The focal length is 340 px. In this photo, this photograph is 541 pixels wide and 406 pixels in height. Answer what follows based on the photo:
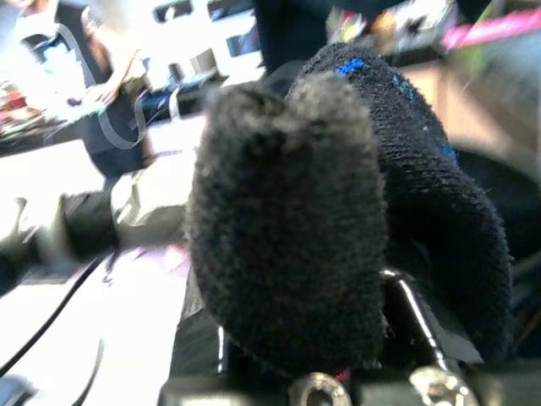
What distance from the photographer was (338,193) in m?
0.06

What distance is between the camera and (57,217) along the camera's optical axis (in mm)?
257

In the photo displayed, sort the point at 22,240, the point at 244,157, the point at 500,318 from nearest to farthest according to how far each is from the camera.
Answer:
the point at 244,157, the point at 500,318, the point at 22,240

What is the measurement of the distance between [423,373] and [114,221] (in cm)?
25.3

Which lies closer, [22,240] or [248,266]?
[248,266]

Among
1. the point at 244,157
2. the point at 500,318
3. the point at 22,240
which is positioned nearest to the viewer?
the point at 244,157

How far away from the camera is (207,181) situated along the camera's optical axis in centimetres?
6.0

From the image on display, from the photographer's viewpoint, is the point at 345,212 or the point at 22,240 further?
the point at 22,240

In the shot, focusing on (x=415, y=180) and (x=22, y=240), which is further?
(x=22, y=240)

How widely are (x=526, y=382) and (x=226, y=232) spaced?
5.8cm

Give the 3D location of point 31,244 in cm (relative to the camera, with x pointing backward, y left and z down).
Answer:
(-25.5, 18.0, 3.4)

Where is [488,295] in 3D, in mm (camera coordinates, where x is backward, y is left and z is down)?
(-77, -49, 22)

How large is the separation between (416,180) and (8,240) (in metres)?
0.28

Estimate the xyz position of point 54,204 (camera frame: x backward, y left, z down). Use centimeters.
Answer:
(-26.1, 16.6, 0.4)

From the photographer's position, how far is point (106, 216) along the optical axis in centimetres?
26.4

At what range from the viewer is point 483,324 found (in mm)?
79

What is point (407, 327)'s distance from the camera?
6.4cm

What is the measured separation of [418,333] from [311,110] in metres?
0.05

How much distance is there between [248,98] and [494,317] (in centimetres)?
7.4

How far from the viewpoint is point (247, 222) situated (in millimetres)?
59

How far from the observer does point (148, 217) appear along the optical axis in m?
0.27

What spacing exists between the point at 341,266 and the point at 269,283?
0.01 metres

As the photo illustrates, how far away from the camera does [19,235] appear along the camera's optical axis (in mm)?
250
